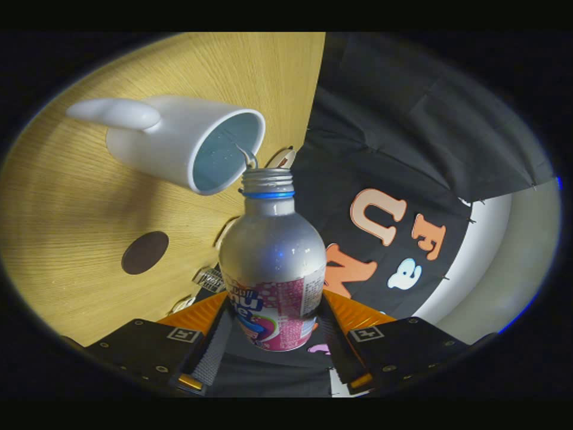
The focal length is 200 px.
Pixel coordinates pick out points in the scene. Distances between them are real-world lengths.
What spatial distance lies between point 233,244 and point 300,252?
3.4cm

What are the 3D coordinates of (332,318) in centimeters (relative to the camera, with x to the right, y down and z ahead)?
(2.7, 7.7, 9.2)

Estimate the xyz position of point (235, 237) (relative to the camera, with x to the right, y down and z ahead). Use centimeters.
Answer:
(-2.6, 1.5, 10.0)

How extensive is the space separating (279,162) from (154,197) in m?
0.482

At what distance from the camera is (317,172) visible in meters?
0.967

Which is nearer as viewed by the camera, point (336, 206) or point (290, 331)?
point (290, 331)

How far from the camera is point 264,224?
3.91 inches

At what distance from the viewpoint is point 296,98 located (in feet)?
1.482

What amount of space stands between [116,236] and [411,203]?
1.192 metres

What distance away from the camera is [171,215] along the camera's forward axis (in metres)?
0.333

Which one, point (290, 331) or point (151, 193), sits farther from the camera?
point (151, 193)

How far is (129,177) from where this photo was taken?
0.178 m

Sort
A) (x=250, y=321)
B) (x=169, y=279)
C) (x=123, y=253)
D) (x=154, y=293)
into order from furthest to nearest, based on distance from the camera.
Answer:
(x=169, y=279) > (x=154, y=293) > (x=123, y=253) > (x=250, y=321)

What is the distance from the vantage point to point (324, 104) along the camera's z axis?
2.674 ft

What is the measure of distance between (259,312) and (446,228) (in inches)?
50.71

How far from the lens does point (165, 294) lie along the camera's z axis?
1.531 feet

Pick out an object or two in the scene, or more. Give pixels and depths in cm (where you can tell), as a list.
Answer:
- dark coaster (145, 252)
- bottle (273, 263): 9.0 cm
- wooden table (63, 209)
- white cup (169, 143)

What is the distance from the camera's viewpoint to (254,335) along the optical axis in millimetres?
109
